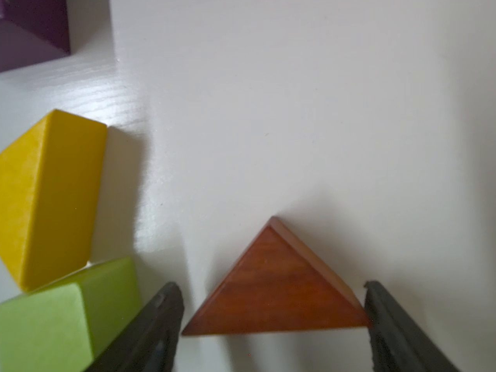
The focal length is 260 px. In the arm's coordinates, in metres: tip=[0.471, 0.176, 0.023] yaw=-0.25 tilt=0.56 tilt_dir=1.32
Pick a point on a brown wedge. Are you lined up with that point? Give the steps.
Brown wedge: pixel (278, 297)
Going straight down, the gripper lands at: (271, 298)
Offset right in the image: about 0.003 m
Offset up in the image: about 0.005 m
Image right, in the arm's axes = (cos(yaw), sin(yaw)) = (cos(-0.25), sin(-0.25)) = (0.969, -0.247)
Image up, in the arm's axes = (-sin(yaw), cos(yaw)) = (0.247, 0.969)
Move = offset right * image right + offset up * image up = 0.003 * (0.969, -0.247) + 0.005 * (0.247, 0.969) = (0.004, 0.004) m
Goal = tip + move = (0.471, 0.176) + (0.004, 0.004) = (0.475, 0.180) m
Distance to move = sqrt(0.004^2 + 0.004^2) = 0.006 m
Lined up (within 0.02 m)? 0.006 < 0.02, so yes
